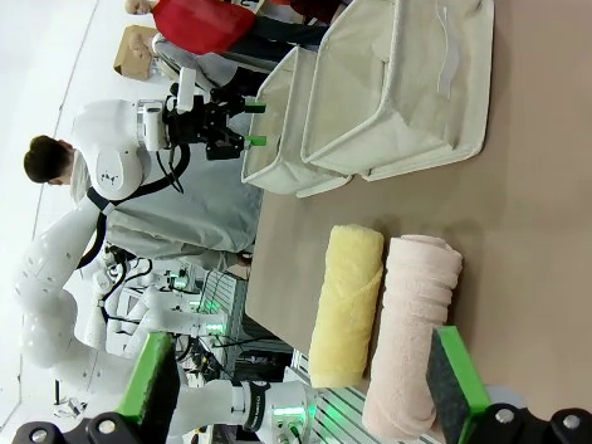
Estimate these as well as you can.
(1) Compute the depth of the spot at <410, 54> in camera coordinates.
Solution: 43.6 cm
(2) Compute the depth of the spot at <57, 99> in camera coordinates.
Solution: 443.3 cm
(3) Compute the depth of the spot at <161, 315> in camera coordinates.
Solution: 214.7 cm
(4) Compute the depth of the spot at <238, 390> in camera coordinates.
Solution: 105.7 cm
(5) Compute the depth of the spot at <298, 328> in camera coordinates.
Solution: 87.7 cm
(6) Compute the depth of the spot at <48, 112> in camera coordinates.
Solution: 439.7 cm
(7) What is the depth value of the spot at <488, 138>?
Solution: 46.5 cm
